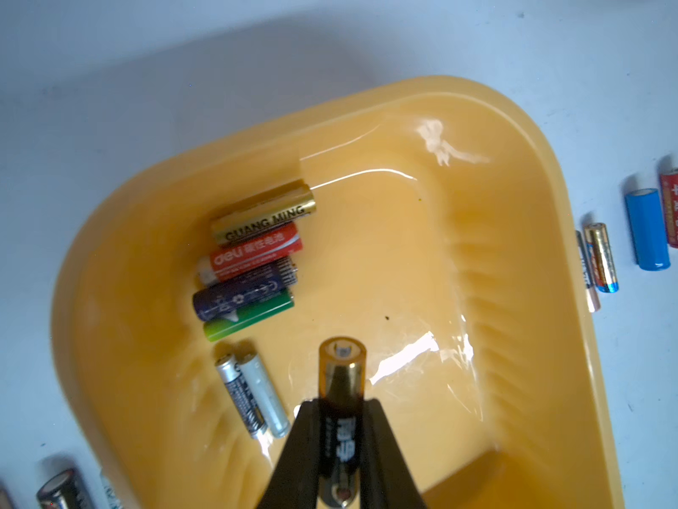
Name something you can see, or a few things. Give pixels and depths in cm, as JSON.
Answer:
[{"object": "black-and-copper battery", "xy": [342, 369], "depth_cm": 7.8}]

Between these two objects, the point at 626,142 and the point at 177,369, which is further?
the point at 626,142

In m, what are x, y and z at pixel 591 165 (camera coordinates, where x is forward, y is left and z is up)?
(0.173, -0.156, 0.052)

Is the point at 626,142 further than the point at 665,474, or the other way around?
the point at 665,474

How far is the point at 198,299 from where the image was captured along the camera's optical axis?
0.13 metres

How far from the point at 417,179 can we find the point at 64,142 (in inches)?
6.42

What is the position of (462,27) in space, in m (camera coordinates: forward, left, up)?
(0.147, -0.065, 0.112)

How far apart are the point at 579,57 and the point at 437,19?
91mm

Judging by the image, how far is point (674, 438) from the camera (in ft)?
0.72

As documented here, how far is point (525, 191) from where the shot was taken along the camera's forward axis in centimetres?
10.8

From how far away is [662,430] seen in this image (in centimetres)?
21.6

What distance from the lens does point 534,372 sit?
0.14m

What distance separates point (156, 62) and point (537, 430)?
0.25 m

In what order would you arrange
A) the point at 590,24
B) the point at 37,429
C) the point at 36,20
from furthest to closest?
1. the point at 590,24
2. the point at 37,429
3. the point at 36,20

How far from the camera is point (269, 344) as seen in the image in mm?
150

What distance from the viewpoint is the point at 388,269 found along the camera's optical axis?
15.5 cm

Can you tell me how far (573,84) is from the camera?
16.3 cm

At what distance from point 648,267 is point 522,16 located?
16.8 centimetres
